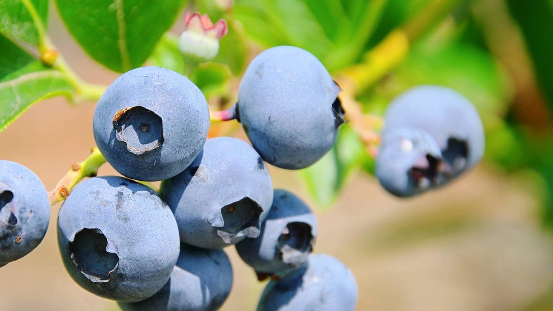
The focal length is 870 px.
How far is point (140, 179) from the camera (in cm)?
10.6
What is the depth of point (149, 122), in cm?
10.4
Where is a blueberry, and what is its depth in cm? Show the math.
Position in the image: (117, 238)
Endpoints: (76, 186), (158, 290)
Size in pixels = √((158 − 76)² + (290 − 186)²) = 132 px
Actual size ≈ 1.6 cm
Depth = focal length × actual size / size in pixels = 870 × 1.6 / 132 = 10.5 cm
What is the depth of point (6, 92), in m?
0.122
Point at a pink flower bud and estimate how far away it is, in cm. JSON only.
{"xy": [200, 38], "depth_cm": 11.8}
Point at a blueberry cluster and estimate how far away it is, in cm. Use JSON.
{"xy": [210, 197], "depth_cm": 10.7}
